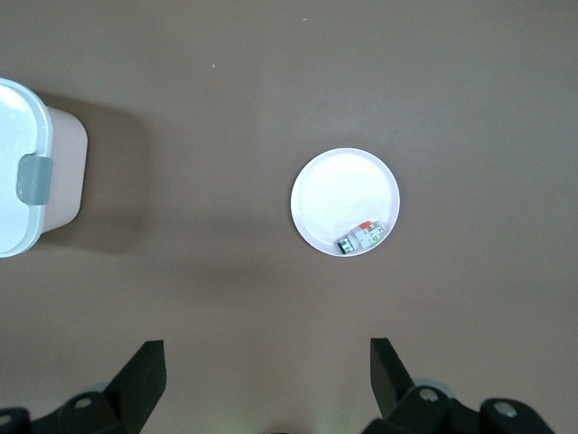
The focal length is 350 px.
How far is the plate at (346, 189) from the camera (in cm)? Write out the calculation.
Physical span: about 18.5 cm
Edge pixels: (291, 202), (399, 202)
Span in the image = 399 - 291 = 108 px
Depth = focal length * physical span / span in the image = 350 * 18.5 / 108 = 60.0 cm
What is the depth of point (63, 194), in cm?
53.9
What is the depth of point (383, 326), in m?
0.64
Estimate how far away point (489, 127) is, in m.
0.59
